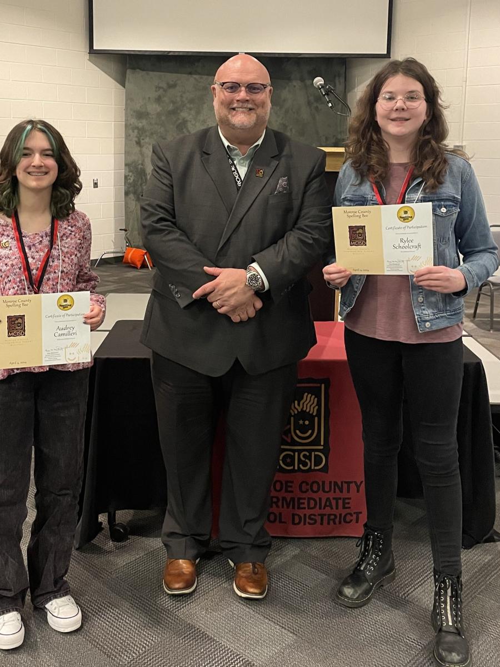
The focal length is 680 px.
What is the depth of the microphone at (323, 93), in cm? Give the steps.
Edge pixels: (314, 78), (333, 106)
Real size across the line of sight: about 18.2 cm
Size in the image = sqrt((333 - 314)^2 + (106 - 78)^2) = 34 px
Depth = focal length * real size / size in the image = 680 * 18.2 / 34 = 364.0 cm
